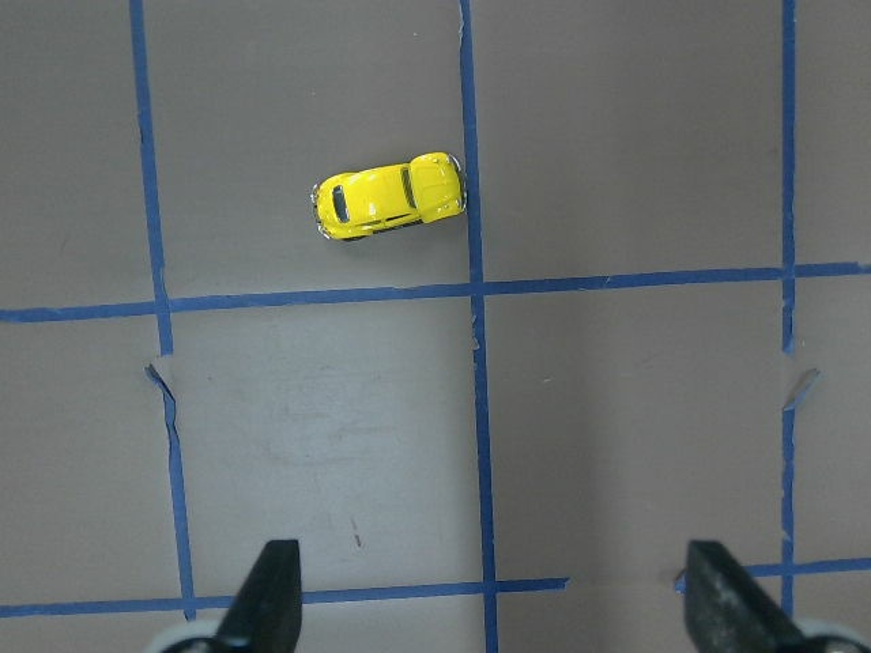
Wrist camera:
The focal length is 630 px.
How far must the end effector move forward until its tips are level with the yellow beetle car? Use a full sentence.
The forward distance from the fingertips along the gripper's pointing direction to the yellow beetle car is 30.1 centimeters.
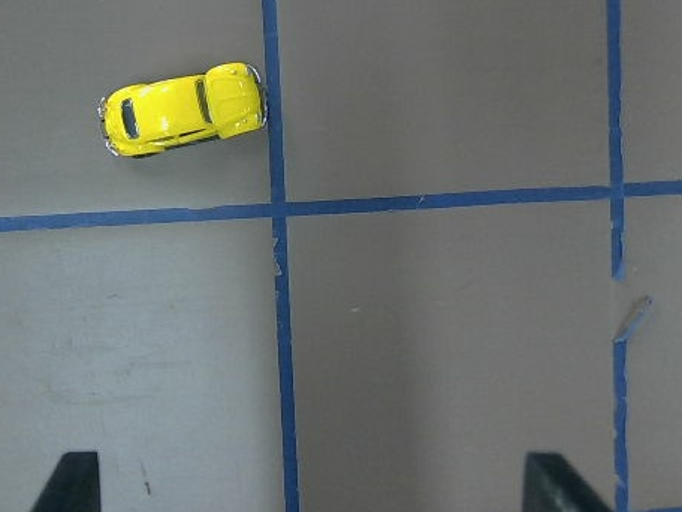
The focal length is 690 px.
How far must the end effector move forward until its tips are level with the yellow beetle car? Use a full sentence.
The forward distance from the fingertips along the gripper's pointing direction to the yellow beetle car is 30.5 centimeters.
